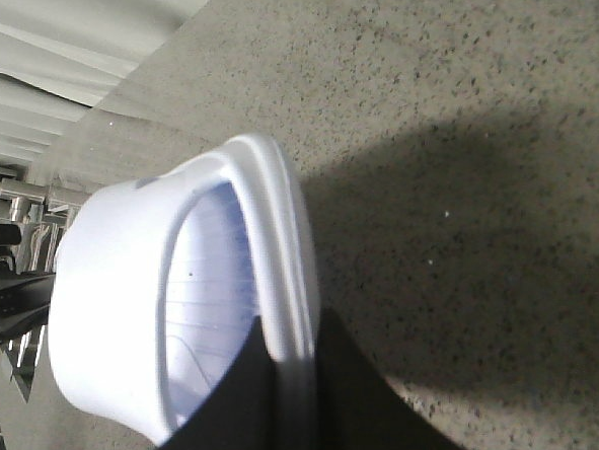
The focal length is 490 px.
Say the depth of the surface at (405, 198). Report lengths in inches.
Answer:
8.8
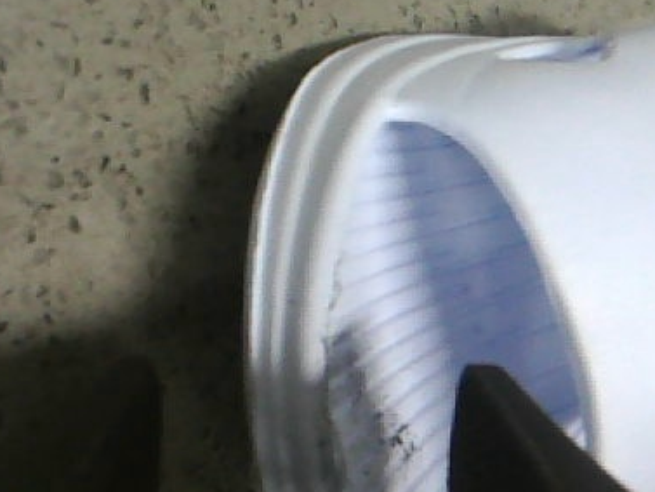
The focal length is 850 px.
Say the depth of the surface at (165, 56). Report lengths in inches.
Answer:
5.5
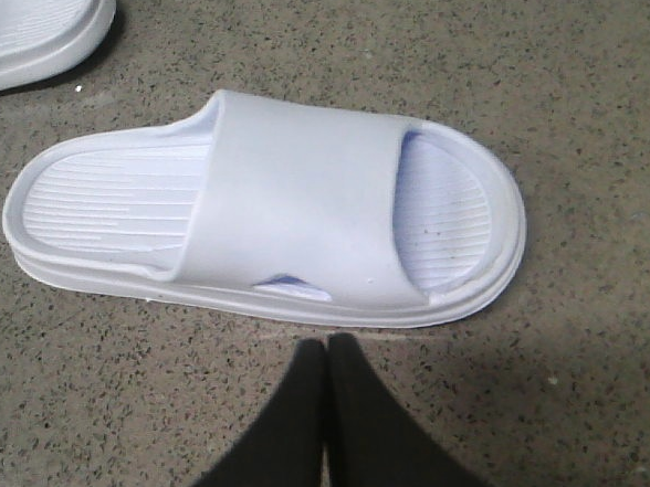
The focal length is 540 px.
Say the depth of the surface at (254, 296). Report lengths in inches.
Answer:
8.8
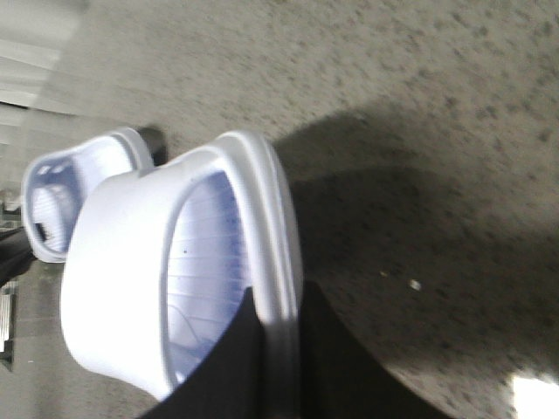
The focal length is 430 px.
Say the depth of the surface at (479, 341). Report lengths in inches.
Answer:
5.4
